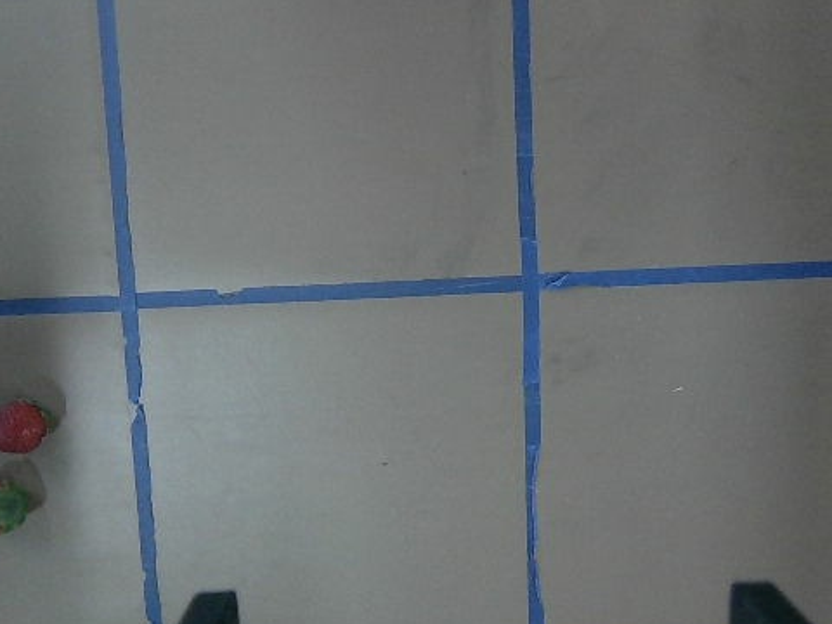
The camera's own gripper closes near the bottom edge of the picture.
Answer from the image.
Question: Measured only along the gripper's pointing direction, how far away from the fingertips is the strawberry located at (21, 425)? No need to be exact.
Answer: 30 cm

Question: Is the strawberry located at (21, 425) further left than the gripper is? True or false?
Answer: true

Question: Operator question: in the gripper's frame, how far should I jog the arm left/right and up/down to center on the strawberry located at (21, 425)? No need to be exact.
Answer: 25 cm to the left; 4 cm down

